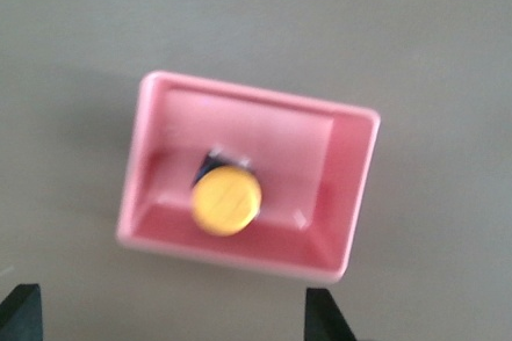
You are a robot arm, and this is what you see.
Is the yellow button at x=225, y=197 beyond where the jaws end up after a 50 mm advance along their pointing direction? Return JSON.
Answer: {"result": true}
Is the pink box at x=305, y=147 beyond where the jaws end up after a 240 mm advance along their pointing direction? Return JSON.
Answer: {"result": false}
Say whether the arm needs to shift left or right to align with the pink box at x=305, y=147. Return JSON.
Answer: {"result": "right"}
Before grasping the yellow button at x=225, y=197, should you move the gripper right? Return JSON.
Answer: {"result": true}
